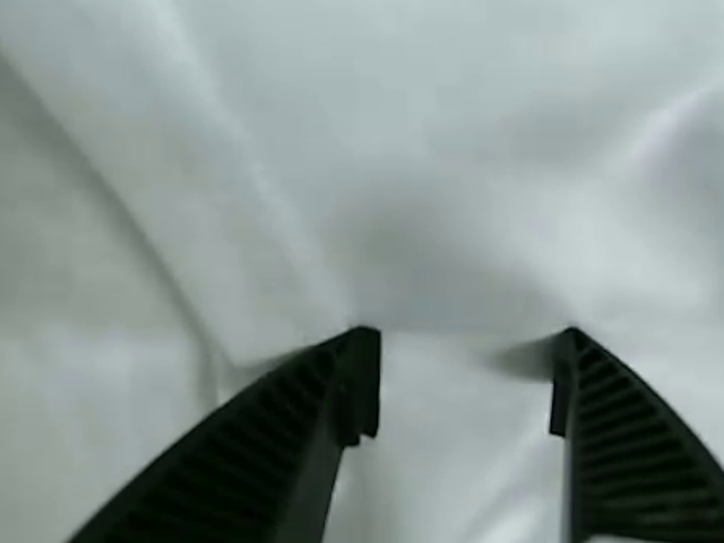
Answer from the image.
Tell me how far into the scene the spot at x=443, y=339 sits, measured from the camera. about 15.0 centimetres
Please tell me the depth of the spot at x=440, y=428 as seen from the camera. about 16.0 centimetres
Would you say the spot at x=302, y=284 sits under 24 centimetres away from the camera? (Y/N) Y
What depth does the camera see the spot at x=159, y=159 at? about 12.8 centimetres
